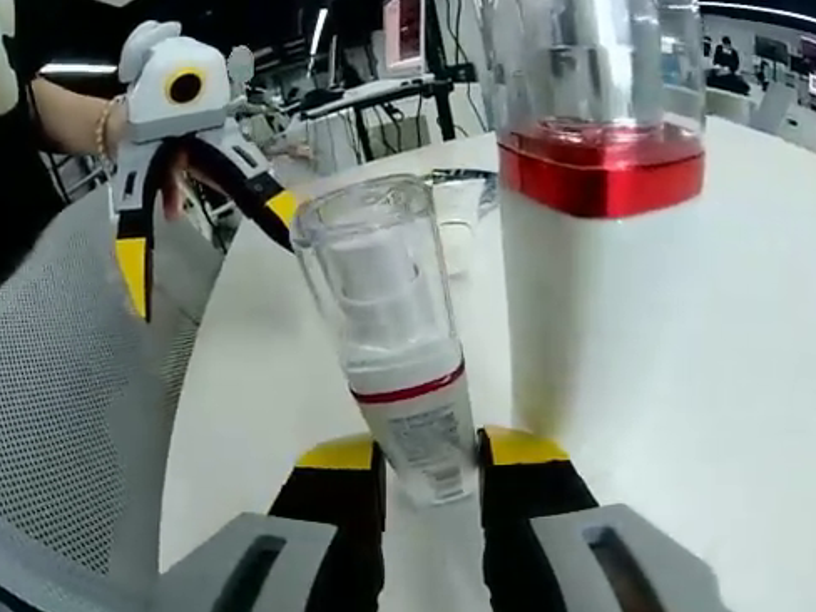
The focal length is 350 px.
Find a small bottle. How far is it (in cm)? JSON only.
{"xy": [363, 239], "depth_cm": 6.2}
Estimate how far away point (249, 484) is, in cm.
13.9
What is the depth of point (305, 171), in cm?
166.9
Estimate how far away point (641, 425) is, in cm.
13.2
